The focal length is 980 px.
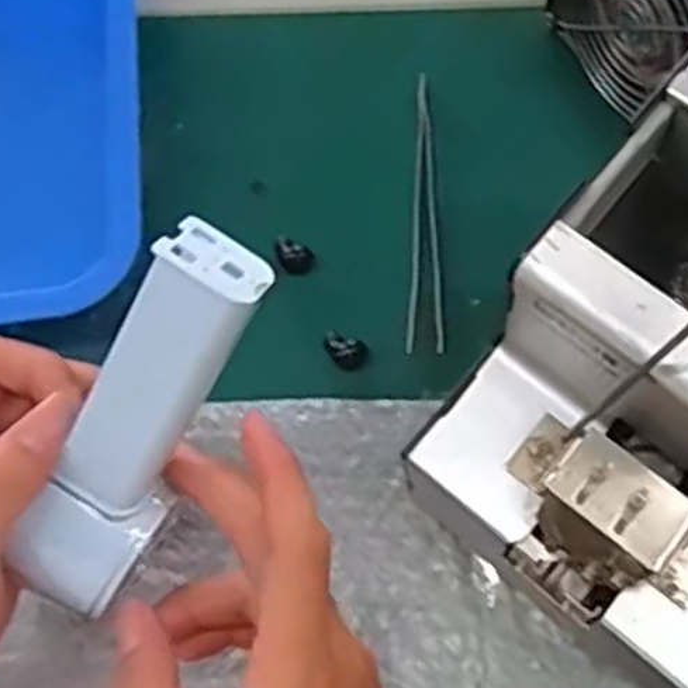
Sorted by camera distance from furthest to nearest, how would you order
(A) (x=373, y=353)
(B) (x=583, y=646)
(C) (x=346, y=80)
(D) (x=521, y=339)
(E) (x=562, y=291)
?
(C) (x=346, y=80)
(A) (x=373, y=353)
(B) (x=583, y=646)
(D) (x=521, y=339)
(E) (x=562, y=291)

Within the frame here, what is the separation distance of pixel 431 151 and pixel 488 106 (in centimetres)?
4.3

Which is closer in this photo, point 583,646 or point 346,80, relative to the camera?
point 583,646

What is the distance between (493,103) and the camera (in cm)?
49.0

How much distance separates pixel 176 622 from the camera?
0.35 metres

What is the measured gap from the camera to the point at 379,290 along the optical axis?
0.45m

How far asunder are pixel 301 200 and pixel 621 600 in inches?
9.50

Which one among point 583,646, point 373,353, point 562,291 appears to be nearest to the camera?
point 562,291

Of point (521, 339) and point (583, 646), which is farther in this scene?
point (583, 646)

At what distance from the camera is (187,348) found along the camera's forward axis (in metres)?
0.30

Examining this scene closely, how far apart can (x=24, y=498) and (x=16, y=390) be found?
0.04 m

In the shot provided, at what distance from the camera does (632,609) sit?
32.3cm

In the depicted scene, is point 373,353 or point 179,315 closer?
point 179,315

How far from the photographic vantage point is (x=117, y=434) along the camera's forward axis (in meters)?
0.32

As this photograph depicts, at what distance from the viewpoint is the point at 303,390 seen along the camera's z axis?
1.426 ft

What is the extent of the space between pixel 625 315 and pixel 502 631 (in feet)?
0.55

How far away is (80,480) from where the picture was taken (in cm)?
32.5

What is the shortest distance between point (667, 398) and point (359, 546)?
0.14 m

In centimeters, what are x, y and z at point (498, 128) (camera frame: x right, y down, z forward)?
(8.0, -11.1, 49.2)

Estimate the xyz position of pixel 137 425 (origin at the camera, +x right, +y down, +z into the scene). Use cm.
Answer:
(-6.3, 2.4, 31.5)

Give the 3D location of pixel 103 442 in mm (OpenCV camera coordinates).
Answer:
(-74, 30, 318)

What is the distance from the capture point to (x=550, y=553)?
337 mm
